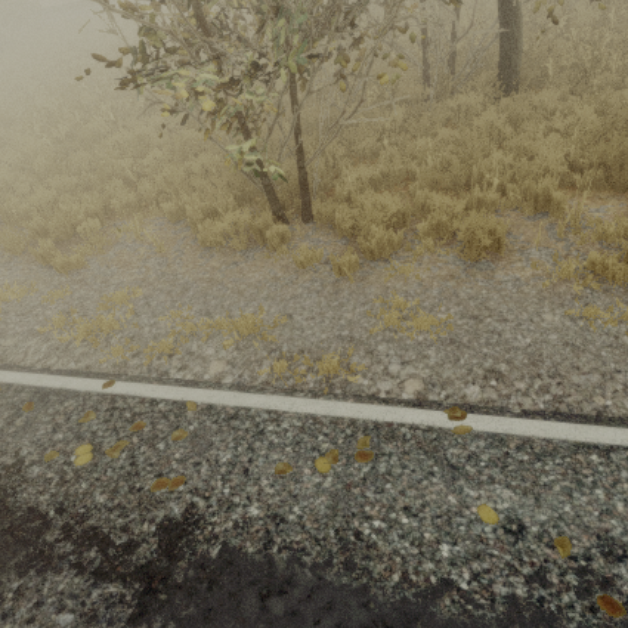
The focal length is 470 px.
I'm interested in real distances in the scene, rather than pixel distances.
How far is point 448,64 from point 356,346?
23.0 feet

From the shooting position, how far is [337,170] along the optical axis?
304 inches

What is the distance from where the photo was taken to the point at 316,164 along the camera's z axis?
6.98 meters

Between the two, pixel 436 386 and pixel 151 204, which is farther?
pixel 151 204

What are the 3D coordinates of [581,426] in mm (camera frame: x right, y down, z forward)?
(2038, 855, 3585)

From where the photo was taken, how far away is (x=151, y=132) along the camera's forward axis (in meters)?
10.1

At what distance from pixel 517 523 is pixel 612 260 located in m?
3.08

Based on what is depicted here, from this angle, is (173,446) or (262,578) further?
(173,446)

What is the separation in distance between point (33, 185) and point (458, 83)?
891 centimetres

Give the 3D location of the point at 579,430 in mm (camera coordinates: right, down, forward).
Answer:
(2010, 881, 3556)

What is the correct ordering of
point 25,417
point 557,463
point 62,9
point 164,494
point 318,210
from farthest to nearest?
point 62,9 → point 318,210 → point 25,417 → point 164,494 → point 557,463

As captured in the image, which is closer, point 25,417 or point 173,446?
point 173,446

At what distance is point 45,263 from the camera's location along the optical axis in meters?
7.16

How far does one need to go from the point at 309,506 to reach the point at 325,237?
12.7 ft

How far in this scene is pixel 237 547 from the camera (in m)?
3.29

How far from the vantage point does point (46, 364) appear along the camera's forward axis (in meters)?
5.39

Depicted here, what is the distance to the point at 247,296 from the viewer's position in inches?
226

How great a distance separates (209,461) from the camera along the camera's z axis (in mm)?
3874

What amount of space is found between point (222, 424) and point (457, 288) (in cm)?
288

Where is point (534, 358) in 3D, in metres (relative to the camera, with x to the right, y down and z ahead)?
(2.02, 0.41, 4.32)

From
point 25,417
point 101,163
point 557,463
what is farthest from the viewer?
point 101,163

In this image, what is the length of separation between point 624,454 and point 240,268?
4.57m

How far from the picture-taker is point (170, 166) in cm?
817
